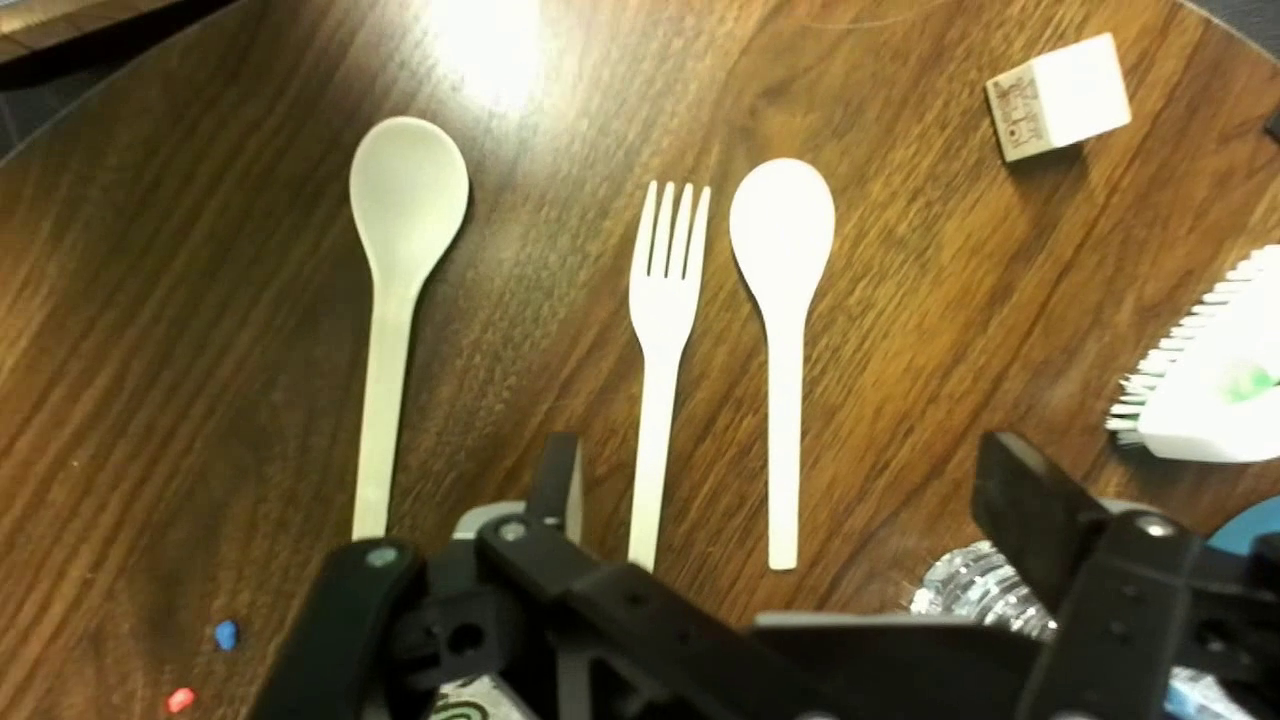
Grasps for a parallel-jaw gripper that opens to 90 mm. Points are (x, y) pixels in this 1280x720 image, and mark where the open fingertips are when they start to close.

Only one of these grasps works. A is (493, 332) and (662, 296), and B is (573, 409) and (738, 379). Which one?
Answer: B

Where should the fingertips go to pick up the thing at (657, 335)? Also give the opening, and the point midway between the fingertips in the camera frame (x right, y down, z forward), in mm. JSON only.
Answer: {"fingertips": [[605, 371], [716, 370]], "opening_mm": 40, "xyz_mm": [6, 2, 261]}

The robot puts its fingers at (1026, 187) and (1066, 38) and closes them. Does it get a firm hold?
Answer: Yes

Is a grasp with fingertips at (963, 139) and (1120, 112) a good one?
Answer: Yes

